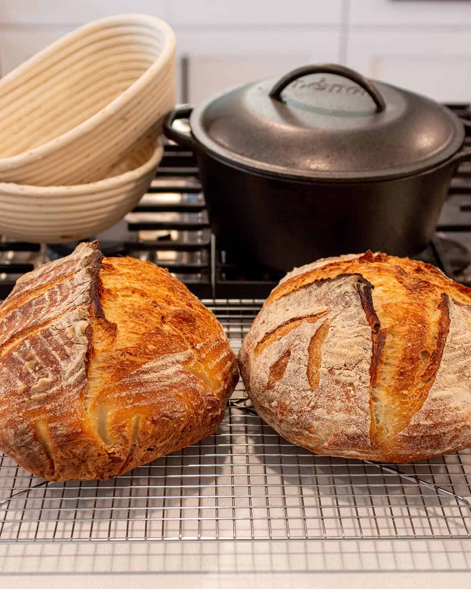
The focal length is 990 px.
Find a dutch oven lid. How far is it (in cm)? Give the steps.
Pixel: (327, 128)
Edges: (190, 121), (464, 132)
Apparent size = √((464 − 190)² + (132 − 121)²) = 274 px
Actual size ≈ 26.5 cm
Distance from the camera = focal length × actual size / apparent size = 990 × 26.5 / 274 = 95.7 cm
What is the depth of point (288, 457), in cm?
82.8
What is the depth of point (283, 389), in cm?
80.1
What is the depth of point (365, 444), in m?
0.782
